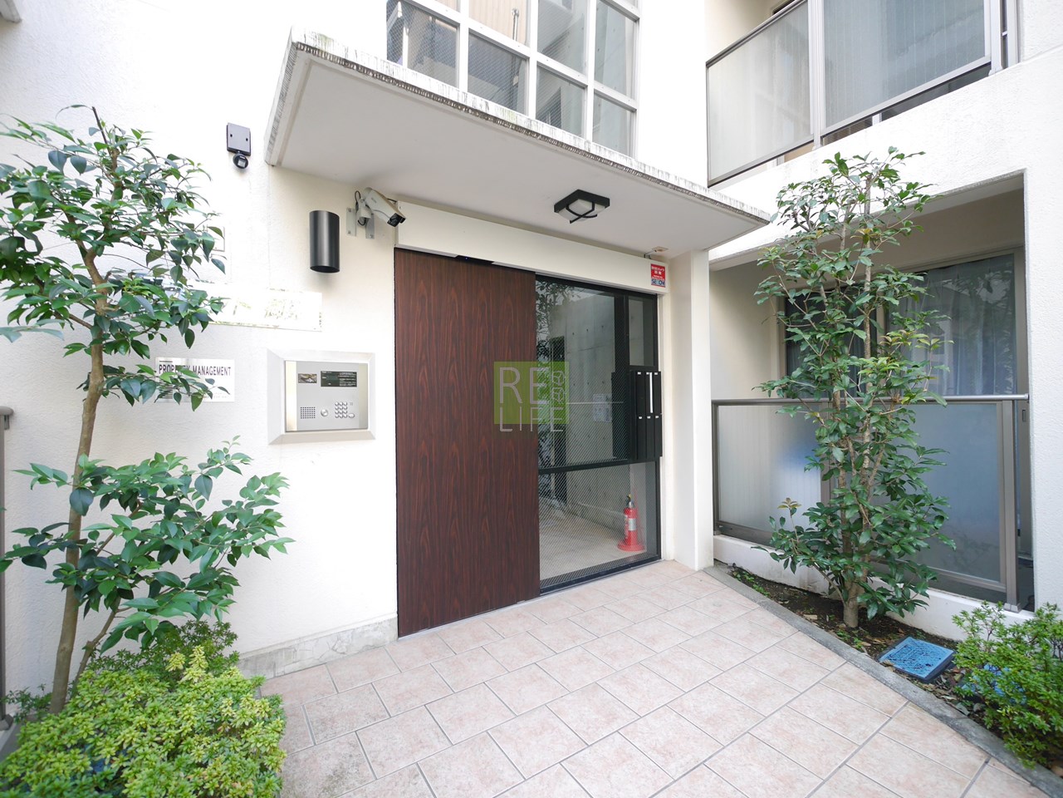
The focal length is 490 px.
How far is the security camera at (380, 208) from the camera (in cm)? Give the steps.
Edge pixels: (356, 215), (404, 215)
Real size ≈ 25.4 cm
Size in pixels = 404 - 356 = 48 px
Distance = focal length · real size / size in pixels = 490 · 25.4 / 48 = 259.3 cm
